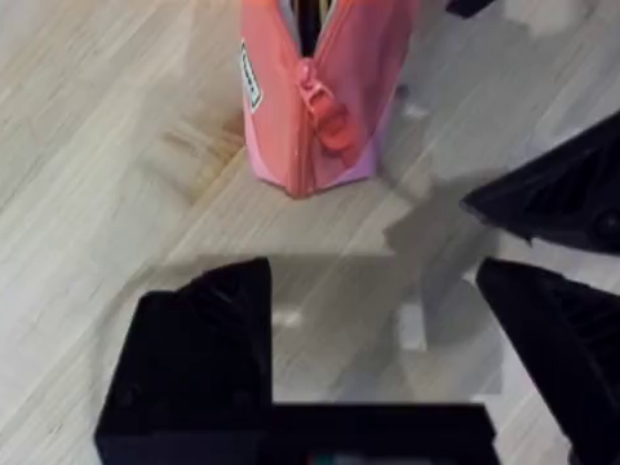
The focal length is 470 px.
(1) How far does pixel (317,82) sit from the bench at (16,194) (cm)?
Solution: 20.8 cm
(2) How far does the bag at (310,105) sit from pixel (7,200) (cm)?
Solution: 20.7 cm
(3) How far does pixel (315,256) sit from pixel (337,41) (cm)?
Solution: 13.0 cm
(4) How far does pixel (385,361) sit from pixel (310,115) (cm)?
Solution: 15.6 cm
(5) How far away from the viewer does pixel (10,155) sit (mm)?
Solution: 288 mm
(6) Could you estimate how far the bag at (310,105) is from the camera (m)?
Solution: 0.218 m
